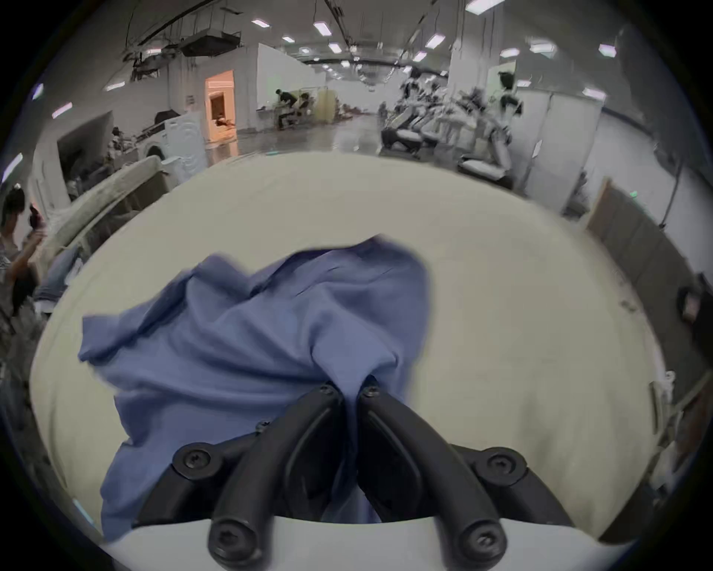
> Point (x=246, y=136): how much farther than point (x=348, y=168)? (Unit: cm) Round it.
Taking point (x=348, y=168) as the reference, point (x=246, y=136) is farther away by 434cm.
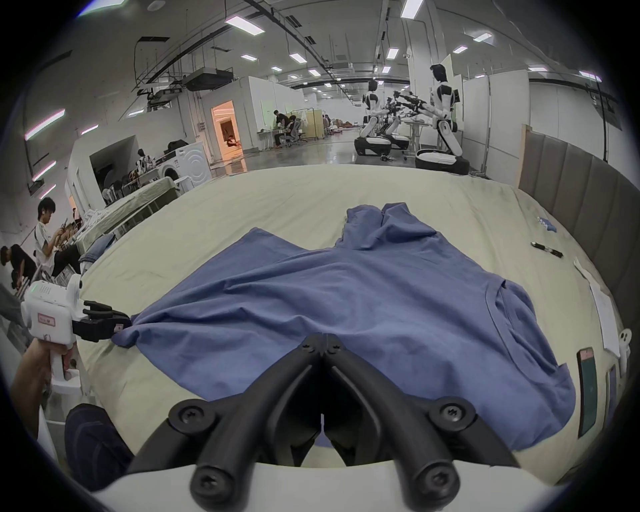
> Point (x=249, y=126): how much farther than point (x=355, y=217)? (Unit: cm) Round it.
Taking point (x=355, y=217) as the reference, point (x=249, y=126) is farther away by 527cm.
